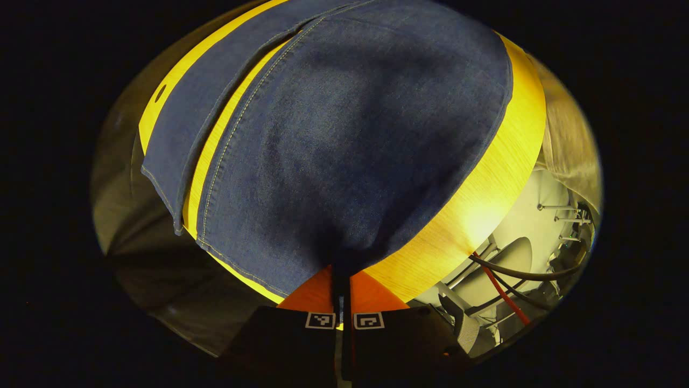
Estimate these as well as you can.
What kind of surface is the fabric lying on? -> A yellowish wooden tabletop
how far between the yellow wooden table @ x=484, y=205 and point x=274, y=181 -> Roughly 7.2 in.
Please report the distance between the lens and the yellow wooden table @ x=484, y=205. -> Roughly 4.6 in.
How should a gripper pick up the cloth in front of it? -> Pinch an edge and lift gently
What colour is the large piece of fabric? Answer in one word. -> Blue
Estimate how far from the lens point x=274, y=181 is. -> Roughly 5.0 in.
